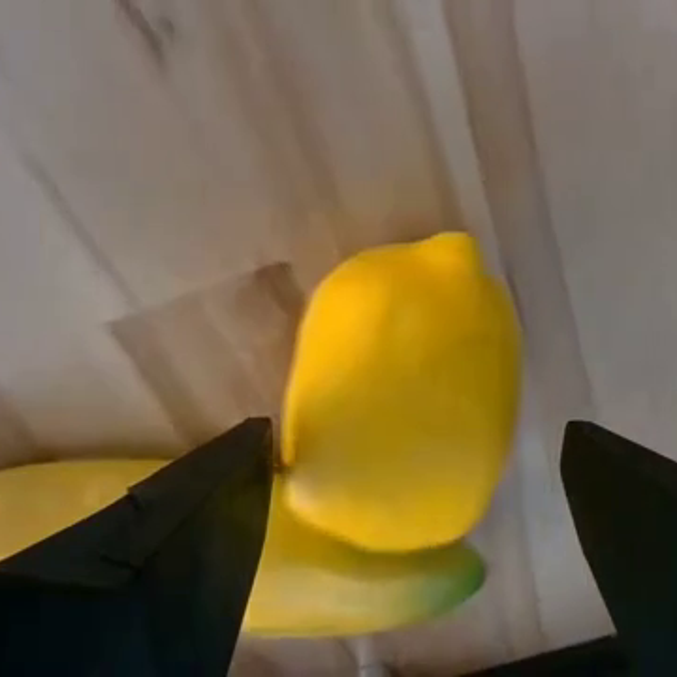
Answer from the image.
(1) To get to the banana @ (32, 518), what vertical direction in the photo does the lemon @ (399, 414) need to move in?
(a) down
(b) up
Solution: (a) down
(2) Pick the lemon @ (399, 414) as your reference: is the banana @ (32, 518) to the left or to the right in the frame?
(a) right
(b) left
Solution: (b) left
